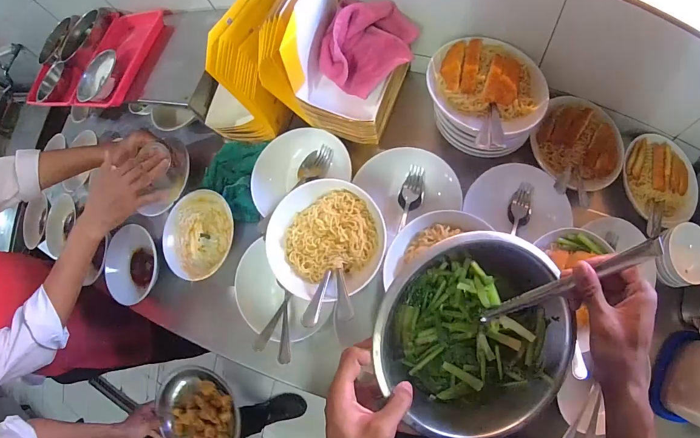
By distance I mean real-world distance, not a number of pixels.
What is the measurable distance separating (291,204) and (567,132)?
460mm

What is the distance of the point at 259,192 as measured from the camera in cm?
62.0

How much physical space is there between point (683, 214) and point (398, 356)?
54.7 cm

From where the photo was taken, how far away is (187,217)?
66.6 centimetres

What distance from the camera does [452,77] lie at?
47.6 cm

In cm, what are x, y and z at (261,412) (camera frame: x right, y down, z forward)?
(-38.7, 77.6, 135.3)

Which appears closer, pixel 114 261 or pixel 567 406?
pixel 567 406

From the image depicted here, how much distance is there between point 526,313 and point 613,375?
0.135 m

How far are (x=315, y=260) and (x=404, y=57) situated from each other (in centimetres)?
32.0

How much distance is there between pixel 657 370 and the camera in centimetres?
44.5

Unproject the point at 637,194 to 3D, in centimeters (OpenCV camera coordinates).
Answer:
(48.5, -5.4, 49.9)

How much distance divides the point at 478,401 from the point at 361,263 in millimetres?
243

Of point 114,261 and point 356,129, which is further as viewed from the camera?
point 114,261

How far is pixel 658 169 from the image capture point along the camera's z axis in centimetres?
46.7

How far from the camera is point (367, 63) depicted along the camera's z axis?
526 millimetres

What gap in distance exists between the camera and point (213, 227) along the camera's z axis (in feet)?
2.178

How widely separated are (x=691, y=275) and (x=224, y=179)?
2.703ft

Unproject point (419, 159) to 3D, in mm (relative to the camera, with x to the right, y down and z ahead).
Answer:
(114, -99, 607)

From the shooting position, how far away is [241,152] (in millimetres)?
701

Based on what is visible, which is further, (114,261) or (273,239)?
(114,261)

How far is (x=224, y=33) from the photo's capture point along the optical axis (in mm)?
442
